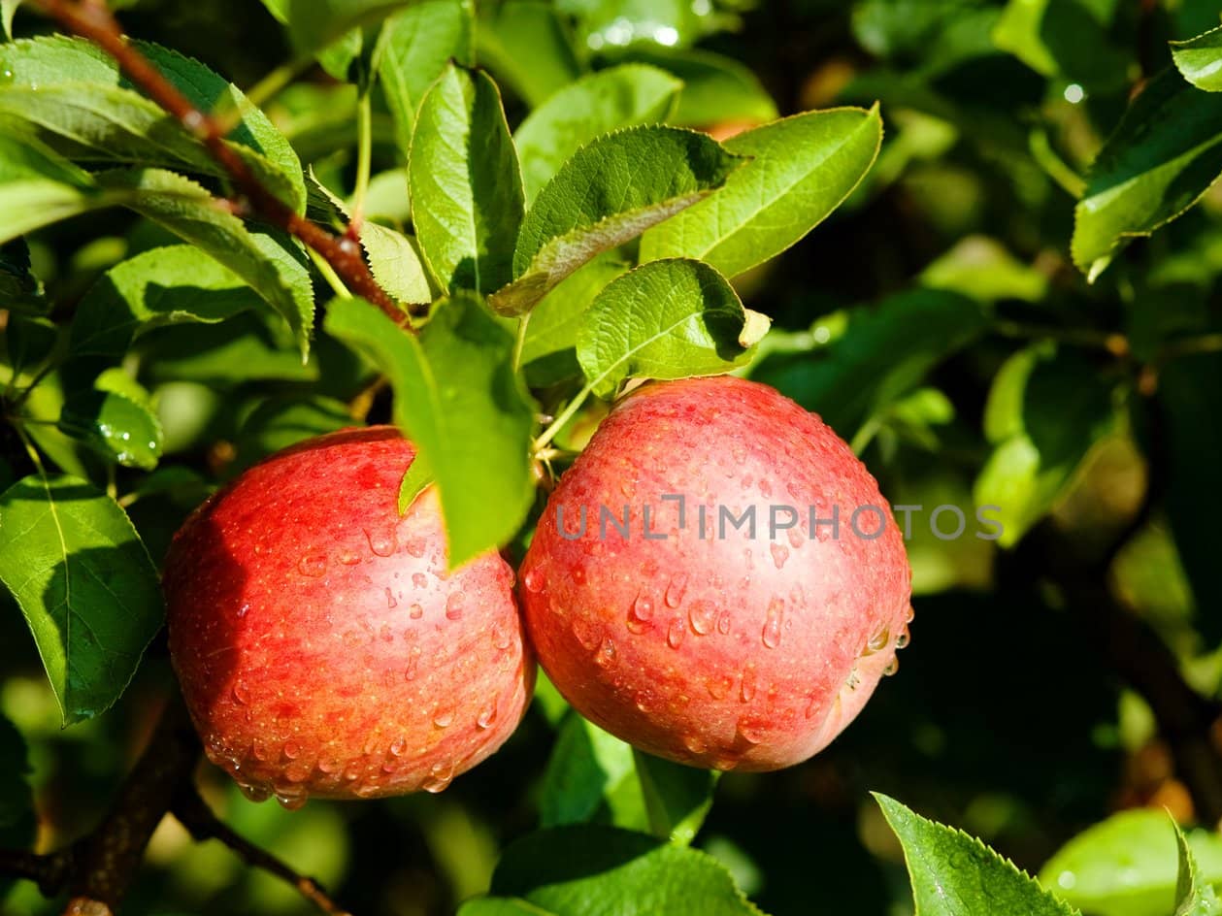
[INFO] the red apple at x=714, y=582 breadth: 3 inches.
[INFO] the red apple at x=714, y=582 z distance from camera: 13 inches.
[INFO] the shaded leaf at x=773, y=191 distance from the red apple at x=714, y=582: 3 inches.
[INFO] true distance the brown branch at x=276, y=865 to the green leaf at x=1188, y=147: 10 inches.
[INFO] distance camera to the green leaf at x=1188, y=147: 16 inches.
